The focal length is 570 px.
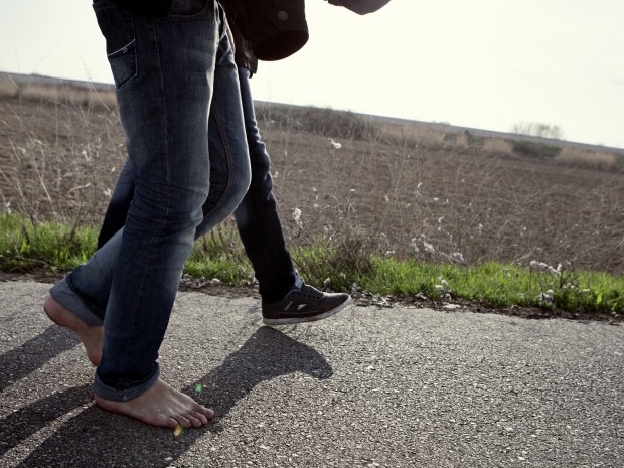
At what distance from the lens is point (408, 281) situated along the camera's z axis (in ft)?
11.7

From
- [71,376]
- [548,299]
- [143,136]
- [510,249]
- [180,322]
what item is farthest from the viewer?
[510,249]

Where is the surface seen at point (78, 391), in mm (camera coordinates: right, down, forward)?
(-793, 531, 1919)

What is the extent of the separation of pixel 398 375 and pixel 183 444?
3.03ft

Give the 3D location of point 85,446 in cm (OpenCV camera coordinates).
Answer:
(-64, 60, 160)

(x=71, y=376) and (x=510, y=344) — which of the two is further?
(x=510, y=344)

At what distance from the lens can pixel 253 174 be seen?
2.37m

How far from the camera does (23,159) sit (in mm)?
5820

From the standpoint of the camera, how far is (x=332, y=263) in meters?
3.73

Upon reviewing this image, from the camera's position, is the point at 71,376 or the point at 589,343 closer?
the point at 71,376

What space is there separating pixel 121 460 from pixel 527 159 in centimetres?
3316

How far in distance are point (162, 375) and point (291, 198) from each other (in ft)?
18.4

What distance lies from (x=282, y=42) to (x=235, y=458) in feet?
3.81

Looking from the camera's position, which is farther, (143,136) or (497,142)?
(497,142)

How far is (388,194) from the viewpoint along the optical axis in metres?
5.12

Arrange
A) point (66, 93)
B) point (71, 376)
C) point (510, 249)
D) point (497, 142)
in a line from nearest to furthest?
point (71, 376) < point (66, 93) < point (510, 249) < point (497, 142)

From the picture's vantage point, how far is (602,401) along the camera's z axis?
2.23 m

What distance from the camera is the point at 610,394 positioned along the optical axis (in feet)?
7.56

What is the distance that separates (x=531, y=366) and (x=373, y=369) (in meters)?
0.70

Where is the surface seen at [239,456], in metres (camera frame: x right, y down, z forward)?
(-0.21, 0.63, 1.65)

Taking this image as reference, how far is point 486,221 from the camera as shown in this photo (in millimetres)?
8324

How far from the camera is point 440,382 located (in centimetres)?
225

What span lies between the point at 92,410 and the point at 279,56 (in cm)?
123
